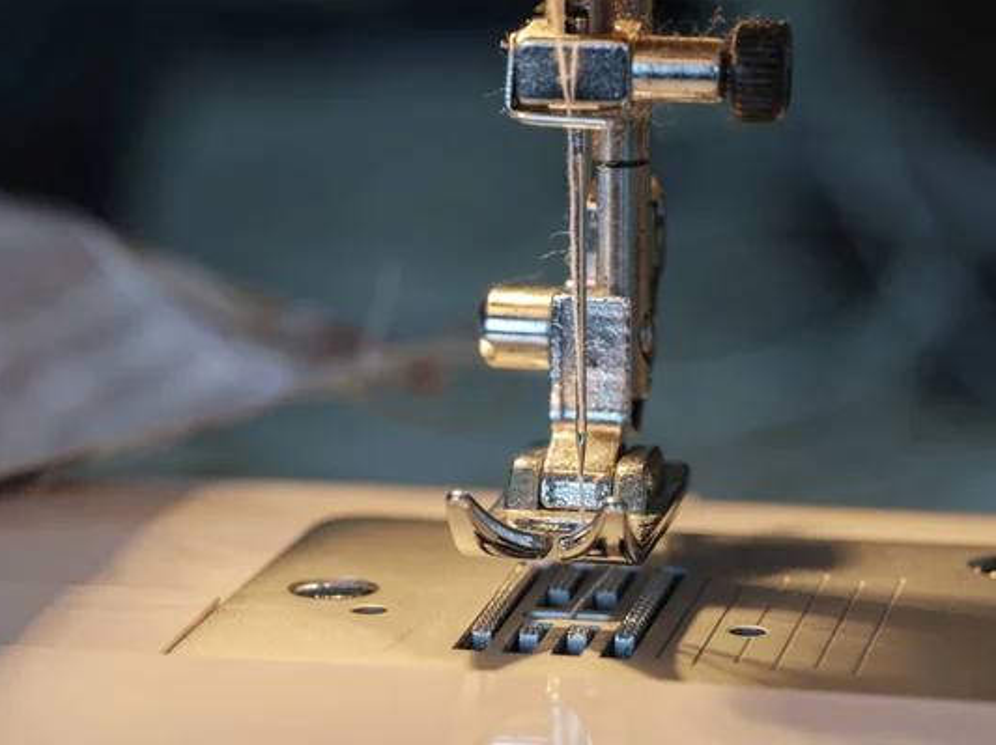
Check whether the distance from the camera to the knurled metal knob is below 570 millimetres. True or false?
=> true
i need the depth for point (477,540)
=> Depth: 235 millimetres.
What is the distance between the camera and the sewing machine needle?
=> Around 241 millimetres.
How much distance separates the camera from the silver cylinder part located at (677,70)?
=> About 232 millimetres from the camera.
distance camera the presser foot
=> 241 millimetres.
